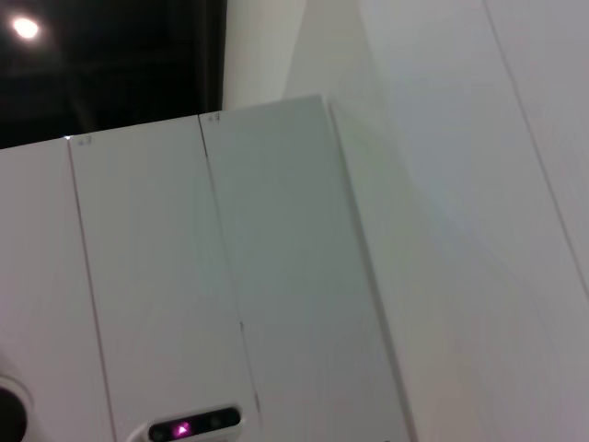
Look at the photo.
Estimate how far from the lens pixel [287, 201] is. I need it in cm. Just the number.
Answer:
137.6
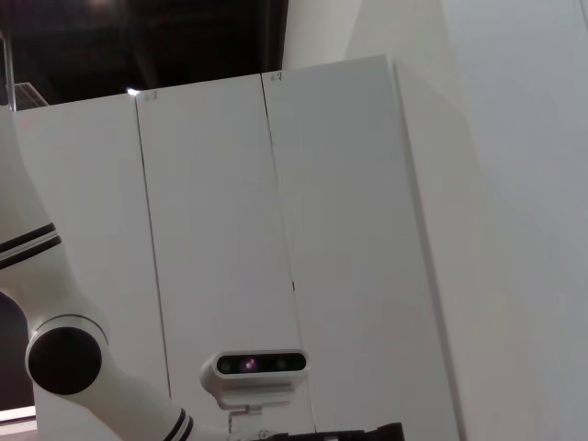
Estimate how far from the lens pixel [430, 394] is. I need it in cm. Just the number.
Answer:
126.7
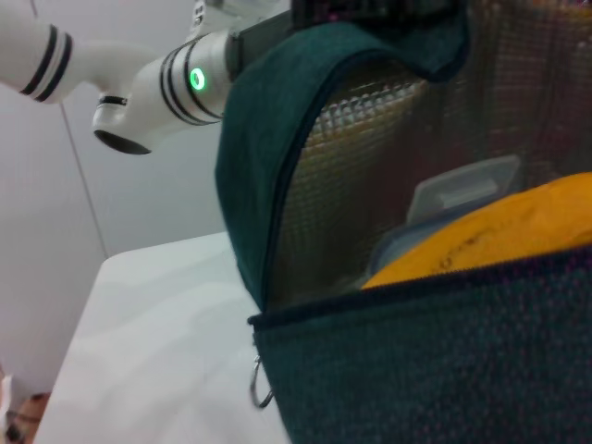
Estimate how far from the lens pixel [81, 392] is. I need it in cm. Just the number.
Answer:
42.7
